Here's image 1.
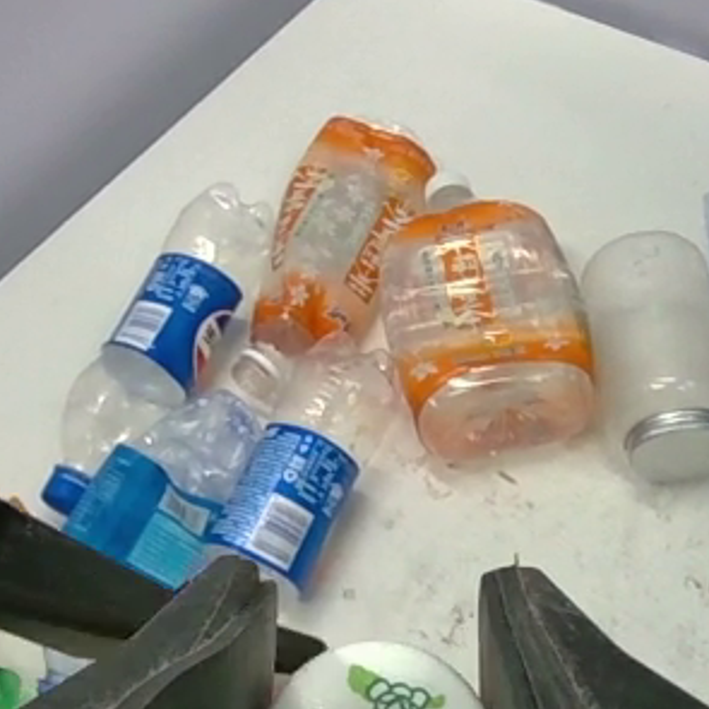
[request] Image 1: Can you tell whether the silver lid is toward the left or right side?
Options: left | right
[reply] right
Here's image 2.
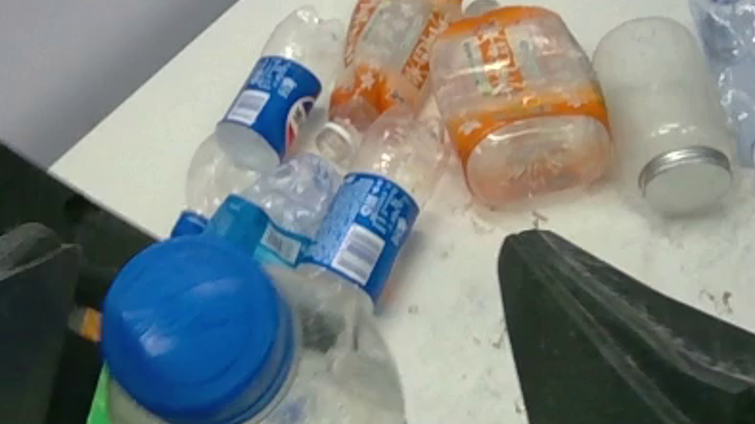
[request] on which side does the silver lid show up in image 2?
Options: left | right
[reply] right
